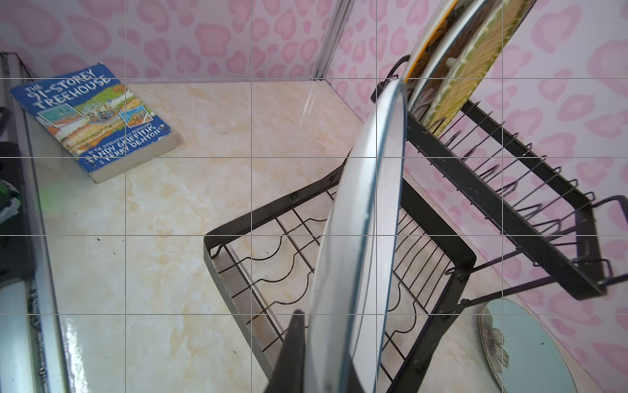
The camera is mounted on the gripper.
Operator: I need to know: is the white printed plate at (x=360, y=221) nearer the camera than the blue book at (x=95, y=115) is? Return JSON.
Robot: {"result": true}
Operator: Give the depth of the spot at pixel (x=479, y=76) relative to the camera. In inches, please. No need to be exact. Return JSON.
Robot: {"result_in": 12}
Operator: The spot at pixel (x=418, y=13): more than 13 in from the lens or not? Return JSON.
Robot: {"result": true}
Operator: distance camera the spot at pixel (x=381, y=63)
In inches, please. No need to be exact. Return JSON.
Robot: {"result_in": 25}
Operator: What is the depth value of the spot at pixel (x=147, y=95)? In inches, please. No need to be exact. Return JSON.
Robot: {"result_in": 18}
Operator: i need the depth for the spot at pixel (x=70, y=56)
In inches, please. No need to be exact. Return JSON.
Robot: {"result_in": 17}
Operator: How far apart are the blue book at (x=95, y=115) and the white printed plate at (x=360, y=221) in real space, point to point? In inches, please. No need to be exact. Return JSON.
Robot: {"result_in": 19}
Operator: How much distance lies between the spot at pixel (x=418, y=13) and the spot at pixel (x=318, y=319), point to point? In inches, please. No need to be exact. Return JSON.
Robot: {"result_in": 28}
